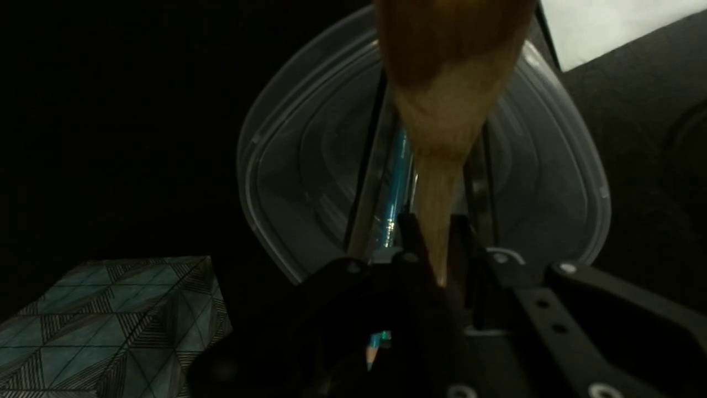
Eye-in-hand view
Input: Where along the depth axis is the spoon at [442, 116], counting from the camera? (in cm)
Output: 13.4 centimetres.
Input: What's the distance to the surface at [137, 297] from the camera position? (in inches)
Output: 10.8 inches.
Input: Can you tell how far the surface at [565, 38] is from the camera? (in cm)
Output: 22.9 centimetres.
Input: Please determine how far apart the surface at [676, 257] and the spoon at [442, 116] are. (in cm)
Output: 24.7 centimetres.
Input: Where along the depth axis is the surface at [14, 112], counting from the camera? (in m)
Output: 0.291 metres.
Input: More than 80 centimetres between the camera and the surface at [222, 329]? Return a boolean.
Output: False
